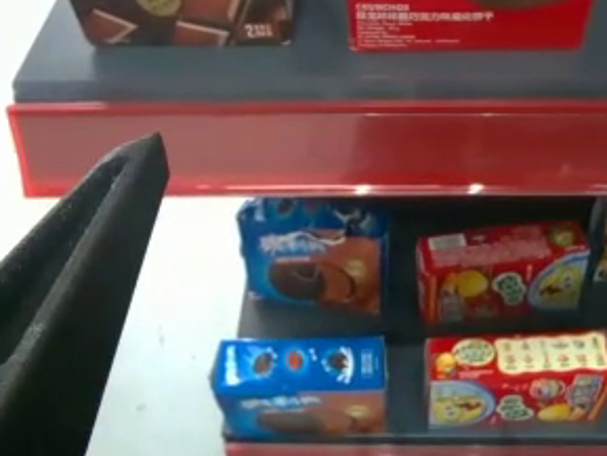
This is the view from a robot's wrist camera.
distance camera to the surface at 437,57: 270mm
depth to the surface at 286,232: 584mm
estimated 3D distance, the surface at 253,351 to the surface at 515,431: 222mm
the surface at 139,354 range from camera: 1156mm
